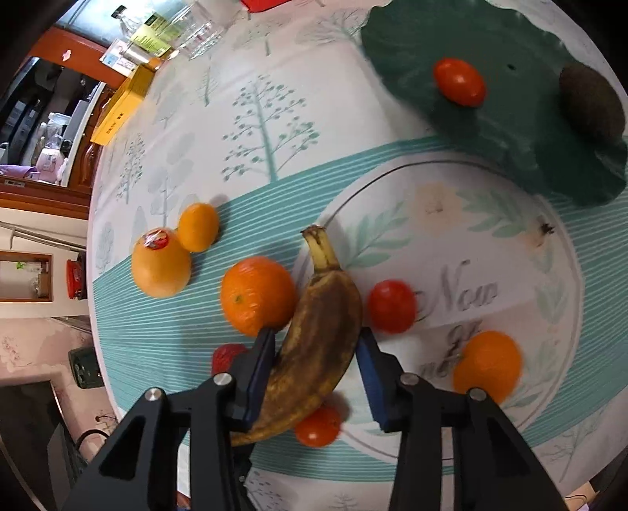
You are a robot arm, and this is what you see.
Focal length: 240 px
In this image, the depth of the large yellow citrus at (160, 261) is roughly 14 cm.
